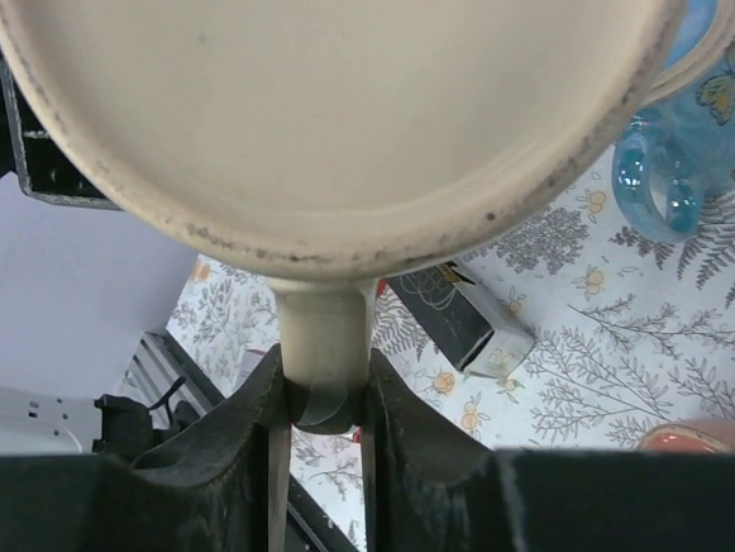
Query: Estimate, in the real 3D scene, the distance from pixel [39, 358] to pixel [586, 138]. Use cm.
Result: It comes to 90.3 cm.
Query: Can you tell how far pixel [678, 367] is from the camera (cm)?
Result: The depth is 32.9 cm.
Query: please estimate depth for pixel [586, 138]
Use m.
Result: Pixel [586, 138] sits about 0.081 m away.
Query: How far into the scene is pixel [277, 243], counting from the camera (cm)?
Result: Pixel [277, 243] sits about 8.1 cm away.
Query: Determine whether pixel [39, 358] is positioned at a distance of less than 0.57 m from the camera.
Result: no
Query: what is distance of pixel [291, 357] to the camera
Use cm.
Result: 11.6 cm.
